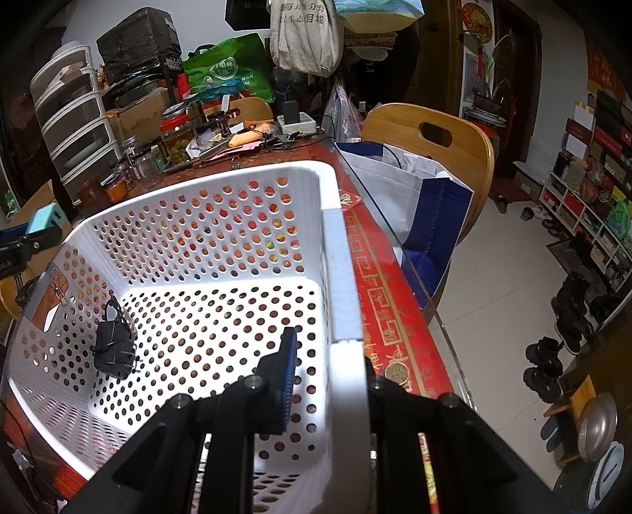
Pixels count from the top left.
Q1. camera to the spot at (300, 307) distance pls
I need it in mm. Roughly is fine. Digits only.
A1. 218

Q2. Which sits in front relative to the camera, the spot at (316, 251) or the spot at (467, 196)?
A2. spot at (316, 251)

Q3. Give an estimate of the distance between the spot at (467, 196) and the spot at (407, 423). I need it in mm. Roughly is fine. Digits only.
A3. 467

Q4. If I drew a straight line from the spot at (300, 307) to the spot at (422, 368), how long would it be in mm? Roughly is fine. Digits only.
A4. 123

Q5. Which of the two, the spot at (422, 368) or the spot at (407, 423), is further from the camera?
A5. spot at (422, 368)

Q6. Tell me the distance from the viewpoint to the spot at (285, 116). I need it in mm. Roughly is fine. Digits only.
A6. 591

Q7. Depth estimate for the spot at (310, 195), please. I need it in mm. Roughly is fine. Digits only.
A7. 186

